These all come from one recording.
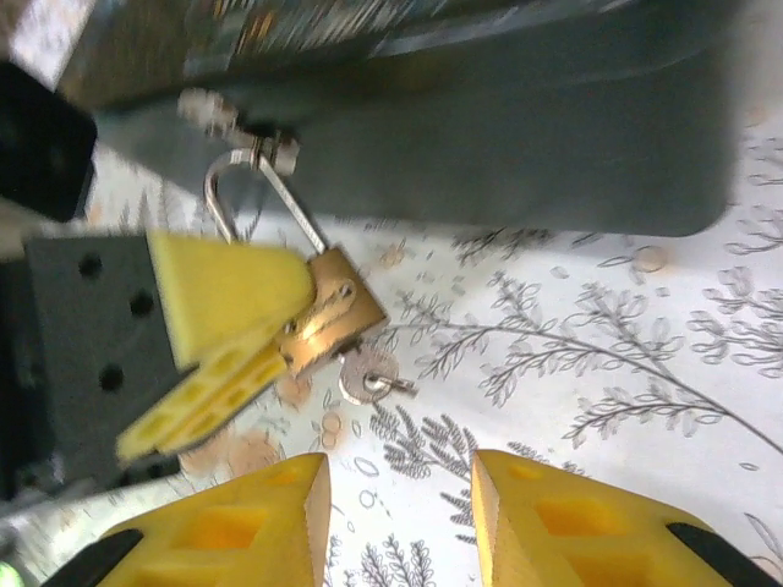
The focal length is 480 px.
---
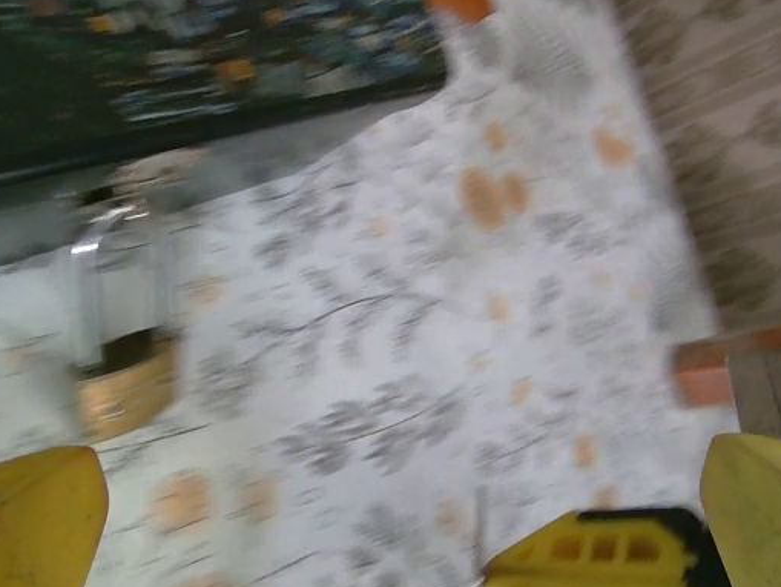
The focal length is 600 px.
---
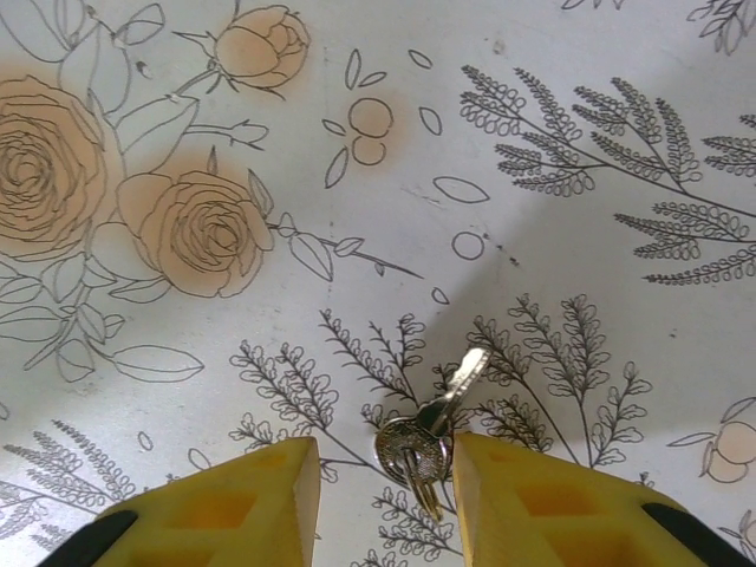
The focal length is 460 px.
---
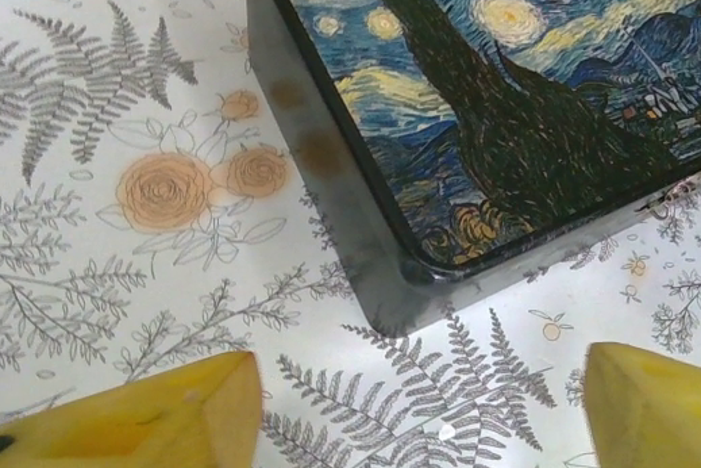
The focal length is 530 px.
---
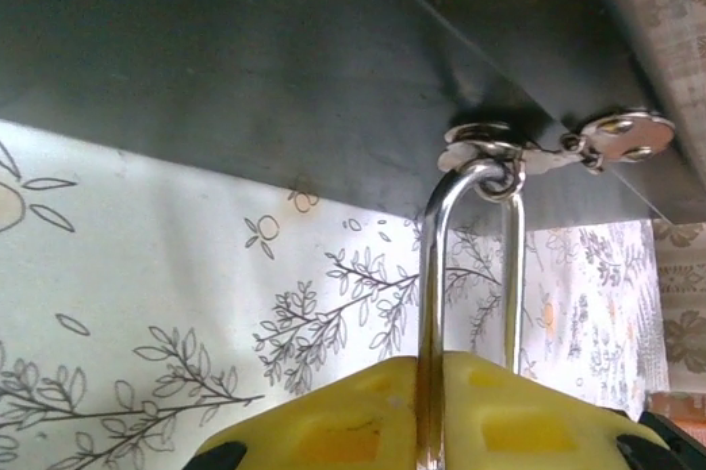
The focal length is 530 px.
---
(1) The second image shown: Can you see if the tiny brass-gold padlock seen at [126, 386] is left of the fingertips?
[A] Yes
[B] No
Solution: [A] Yes
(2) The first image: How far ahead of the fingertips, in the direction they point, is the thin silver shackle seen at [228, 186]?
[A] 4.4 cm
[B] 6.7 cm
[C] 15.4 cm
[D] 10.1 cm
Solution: [C] 15.4 cm
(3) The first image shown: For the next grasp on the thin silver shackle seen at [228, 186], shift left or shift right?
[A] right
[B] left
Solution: [B] left
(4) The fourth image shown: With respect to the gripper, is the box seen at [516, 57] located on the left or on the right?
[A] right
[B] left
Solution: [A] right
